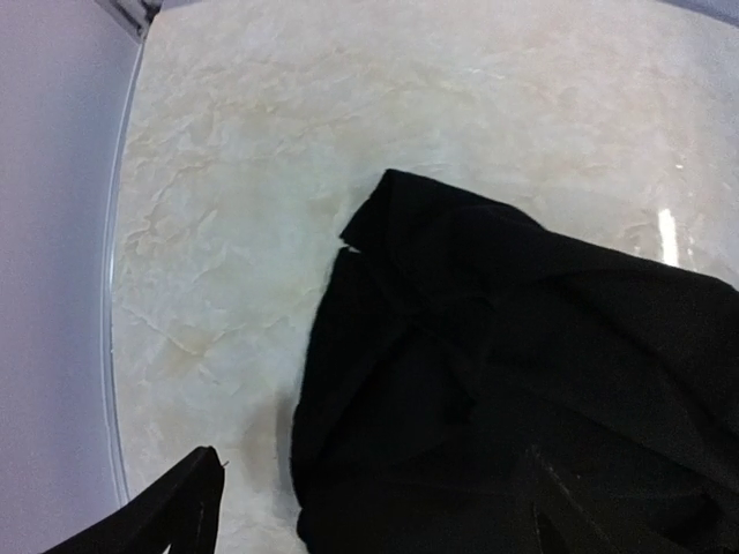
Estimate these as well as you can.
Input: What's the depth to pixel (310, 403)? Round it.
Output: I'd say 9 inches.
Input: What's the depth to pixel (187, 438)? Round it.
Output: I'd say 9 inches.
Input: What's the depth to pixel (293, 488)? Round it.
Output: I'd say 9 inches.
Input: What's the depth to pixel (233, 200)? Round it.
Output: I'd say 10 inches.
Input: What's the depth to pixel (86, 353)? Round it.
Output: I'd say 10 inches.
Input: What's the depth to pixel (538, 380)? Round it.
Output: I'd say 8 inches.
